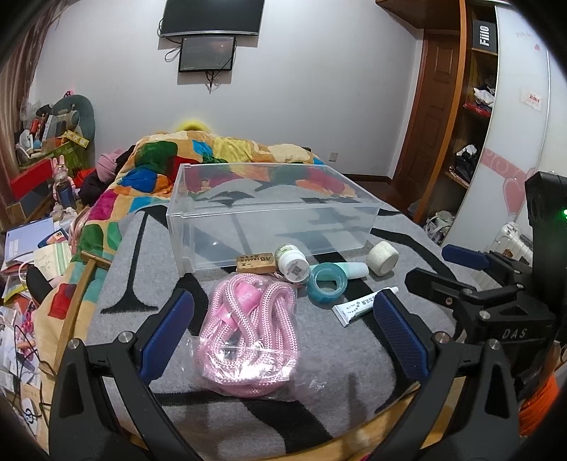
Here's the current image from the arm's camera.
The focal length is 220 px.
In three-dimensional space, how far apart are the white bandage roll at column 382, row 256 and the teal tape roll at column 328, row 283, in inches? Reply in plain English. Straight-line distance, the white bandage roll at column 382, row 256 to the teal tape roll at column 328, row 283: 2.8 in.
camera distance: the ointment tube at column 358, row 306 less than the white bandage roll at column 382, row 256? yep
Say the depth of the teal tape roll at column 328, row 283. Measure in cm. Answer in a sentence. The distance between the lens and the teal tape roll at column 328, row 283 is 23.2 cm.
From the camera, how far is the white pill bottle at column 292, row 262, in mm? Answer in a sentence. In this image, the depth of the white pill bottle at column 292, row 262 is roughly 200 mm.
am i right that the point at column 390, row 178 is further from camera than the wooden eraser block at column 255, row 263 yep
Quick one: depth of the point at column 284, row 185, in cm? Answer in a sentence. From the viewpoint of this photo, the point at column 284, row 185 is 37.6 cm away.
